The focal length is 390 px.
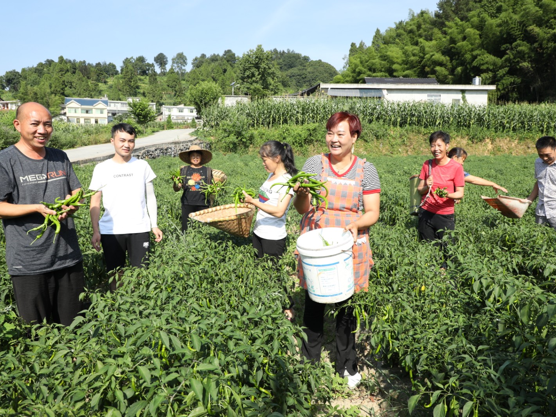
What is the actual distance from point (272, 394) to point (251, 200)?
168 centimetres

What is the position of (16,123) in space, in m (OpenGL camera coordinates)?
(-1.99, 0.65, -3.01)

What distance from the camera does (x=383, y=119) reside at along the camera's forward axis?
2461 cm

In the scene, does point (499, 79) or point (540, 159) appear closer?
point (540, 159)

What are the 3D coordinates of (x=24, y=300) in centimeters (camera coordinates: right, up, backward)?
(-194, -71, -302)

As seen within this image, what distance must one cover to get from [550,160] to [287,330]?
4299mm

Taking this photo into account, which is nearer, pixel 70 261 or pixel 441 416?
pixel 441 416

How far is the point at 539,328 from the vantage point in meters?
2.10

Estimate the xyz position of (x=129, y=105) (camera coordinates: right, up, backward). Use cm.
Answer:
(-1841, 1284, -4859)

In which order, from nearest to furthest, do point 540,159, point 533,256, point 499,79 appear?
1. point 533,256
2. point 540,159
3. point 499,79

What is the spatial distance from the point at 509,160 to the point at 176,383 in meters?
20.6

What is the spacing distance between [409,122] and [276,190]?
2288cm

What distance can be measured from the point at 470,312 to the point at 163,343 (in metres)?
2.50

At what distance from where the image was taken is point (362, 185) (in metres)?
2.98

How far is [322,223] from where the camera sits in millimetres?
3097

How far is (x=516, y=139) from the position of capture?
899 inches

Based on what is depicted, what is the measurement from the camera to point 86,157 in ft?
61.3

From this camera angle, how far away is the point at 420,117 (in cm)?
2438

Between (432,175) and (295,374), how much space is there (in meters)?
3.49

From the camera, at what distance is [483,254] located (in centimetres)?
457

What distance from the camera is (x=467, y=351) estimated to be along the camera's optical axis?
2.40 metres

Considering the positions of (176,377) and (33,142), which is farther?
(33,142)

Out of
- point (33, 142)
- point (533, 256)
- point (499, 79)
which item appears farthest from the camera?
point (499, 79)
